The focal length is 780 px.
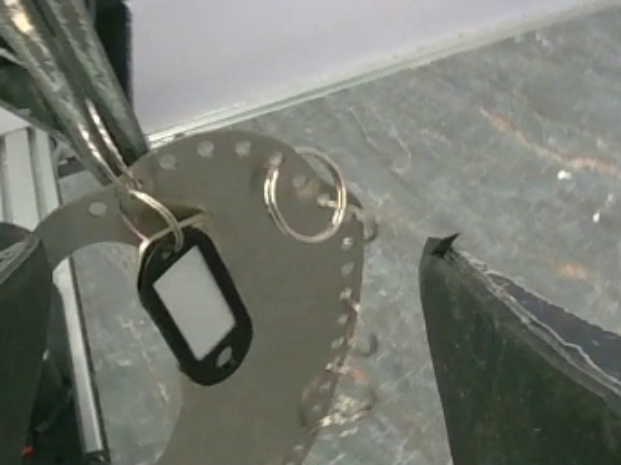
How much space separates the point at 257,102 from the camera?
745 mm

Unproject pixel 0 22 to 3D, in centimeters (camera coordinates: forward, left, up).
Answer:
(16.8, 7.0, 4.7)

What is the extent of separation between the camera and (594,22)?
75.8 cm

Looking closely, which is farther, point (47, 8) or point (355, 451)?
point (355, 451)

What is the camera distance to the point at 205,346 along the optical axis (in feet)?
0.624

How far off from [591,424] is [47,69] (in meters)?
0.135

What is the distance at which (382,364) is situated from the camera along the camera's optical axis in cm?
52.2

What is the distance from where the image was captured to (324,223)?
186mm

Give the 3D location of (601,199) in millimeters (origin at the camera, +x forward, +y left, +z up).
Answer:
(601, -215, 26)

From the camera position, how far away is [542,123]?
2.183 ft

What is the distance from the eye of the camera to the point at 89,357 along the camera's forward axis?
547mm

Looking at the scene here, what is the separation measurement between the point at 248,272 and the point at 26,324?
6.8 centimetres

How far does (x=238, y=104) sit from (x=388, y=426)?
377 millimetres

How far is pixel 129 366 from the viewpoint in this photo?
21.11 inches

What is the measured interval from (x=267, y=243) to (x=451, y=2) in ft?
2.242

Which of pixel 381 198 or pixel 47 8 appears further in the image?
pixel 381 198

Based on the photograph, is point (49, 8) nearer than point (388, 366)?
Yes

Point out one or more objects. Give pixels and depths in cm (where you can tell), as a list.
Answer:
- black key (198,308): 18.5 cm
- small ring (152,218)
- keyring (308,321)
